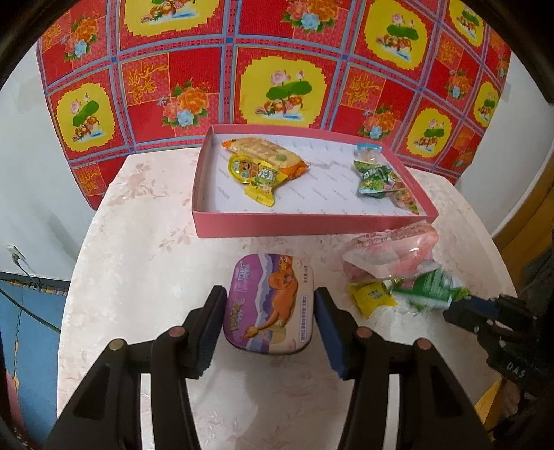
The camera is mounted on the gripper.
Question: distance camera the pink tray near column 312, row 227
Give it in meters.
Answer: 0.185

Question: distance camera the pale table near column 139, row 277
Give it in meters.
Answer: 0.148

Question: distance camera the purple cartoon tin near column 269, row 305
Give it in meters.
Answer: 0.106

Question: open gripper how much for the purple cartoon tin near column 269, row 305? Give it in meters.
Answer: 0.046

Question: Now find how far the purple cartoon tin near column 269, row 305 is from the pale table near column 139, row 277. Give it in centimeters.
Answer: 11.5

